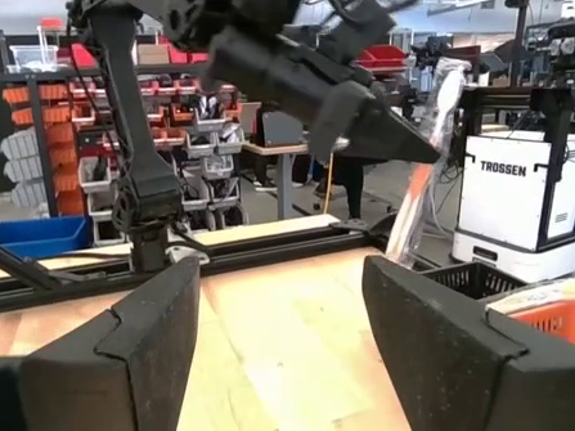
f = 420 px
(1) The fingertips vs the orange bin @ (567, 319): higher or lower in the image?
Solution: Higher.
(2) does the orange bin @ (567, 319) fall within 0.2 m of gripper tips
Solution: No.
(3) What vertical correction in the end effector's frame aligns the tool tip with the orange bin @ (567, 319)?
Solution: 0.188 m down.
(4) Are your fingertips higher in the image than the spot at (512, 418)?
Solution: Yes.
